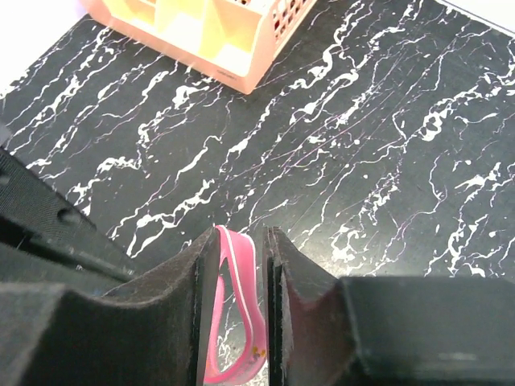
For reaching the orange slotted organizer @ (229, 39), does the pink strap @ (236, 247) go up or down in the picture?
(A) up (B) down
A

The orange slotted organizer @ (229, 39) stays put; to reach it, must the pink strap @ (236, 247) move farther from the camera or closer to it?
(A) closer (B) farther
B

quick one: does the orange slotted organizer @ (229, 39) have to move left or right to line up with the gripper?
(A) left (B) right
B

